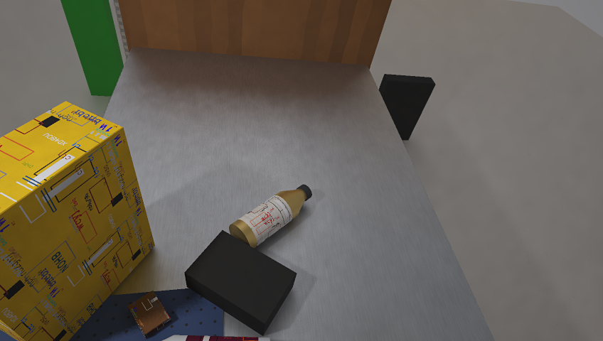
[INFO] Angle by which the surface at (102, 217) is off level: 90 degrees
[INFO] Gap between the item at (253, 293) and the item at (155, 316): 4.3 centimeters
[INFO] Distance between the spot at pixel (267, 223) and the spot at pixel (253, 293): 12.2 centimeters
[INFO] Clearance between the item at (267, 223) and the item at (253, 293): 0.5 centimeters
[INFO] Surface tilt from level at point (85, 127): 0 degrees
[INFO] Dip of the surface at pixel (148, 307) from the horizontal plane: 0 degrees
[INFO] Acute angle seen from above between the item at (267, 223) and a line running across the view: 46 degrees
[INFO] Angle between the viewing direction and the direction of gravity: 45 degrees
